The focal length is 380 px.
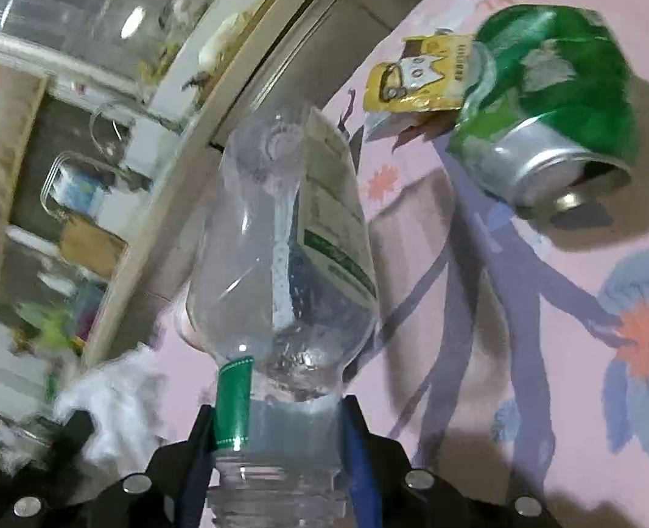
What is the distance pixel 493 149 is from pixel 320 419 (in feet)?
0.395

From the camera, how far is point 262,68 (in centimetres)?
61.3

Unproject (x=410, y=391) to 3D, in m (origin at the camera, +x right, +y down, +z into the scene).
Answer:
(0.047, 0.066, 0.188)

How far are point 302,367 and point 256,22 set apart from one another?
0.750 meters

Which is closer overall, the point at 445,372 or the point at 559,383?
the point at 559,383

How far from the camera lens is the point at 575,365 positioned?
123 mm

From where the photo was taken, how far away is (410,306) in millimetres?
213

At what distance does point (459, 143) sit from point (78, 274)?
1522mm

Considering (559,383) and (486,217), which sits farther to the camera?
(486,217)

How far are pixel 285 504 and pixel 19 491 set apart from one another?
140mm

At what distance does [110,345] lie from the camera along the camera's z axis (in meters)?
0.882

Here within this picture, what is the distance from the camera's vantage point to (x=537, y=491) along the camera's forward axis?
0.365 ft

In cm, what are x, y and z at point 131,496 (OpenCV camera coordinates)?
(-4.1, 5.0, 6.2)

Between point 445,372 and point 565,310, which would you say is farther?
point 445,372

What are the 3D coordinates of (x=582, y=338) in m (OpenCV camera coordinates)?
(0.107, 0.025, 0.125)

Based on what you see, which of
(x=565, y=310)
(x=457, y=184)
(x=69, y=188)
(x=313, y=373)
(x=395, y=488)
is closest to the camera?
(x=395, y=488)

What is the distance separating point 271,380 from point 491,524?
76mm

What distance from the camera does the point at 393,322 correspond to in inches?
8.63

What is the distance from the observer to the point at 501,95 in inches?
5.60

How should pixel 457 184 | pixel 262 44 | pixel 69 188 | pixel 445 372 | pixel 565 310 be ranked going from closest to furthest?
pixel 565 310 < pixel 445 372 < pixel 457 184 < pixel 262 44 < pixel 69 188

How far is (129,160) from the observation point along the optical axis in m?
1.117

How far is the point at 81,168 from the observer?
110.4 cm

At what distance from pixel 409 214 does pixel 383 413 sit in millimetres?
128
